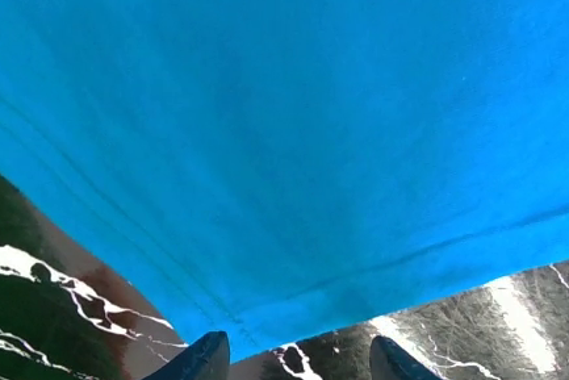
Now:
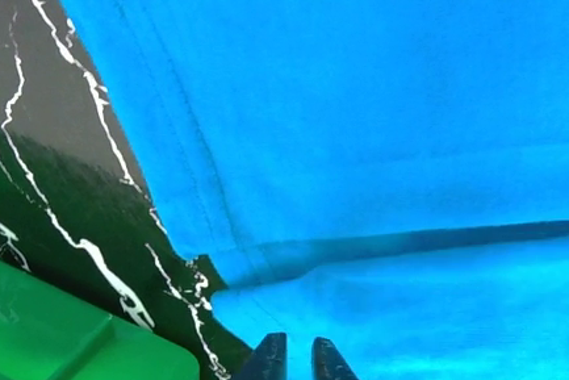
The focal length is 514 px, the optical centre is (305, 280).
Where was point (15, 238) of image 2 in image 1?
out of view
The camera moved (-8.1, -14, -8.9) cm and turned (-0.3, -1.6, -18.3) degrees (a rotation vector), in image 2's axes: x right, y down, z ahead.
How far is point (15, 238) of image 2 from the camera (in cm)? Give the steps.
Same point in image 1: out of view, so can't triangulate
Depth by eye ≈ 21.7 cm
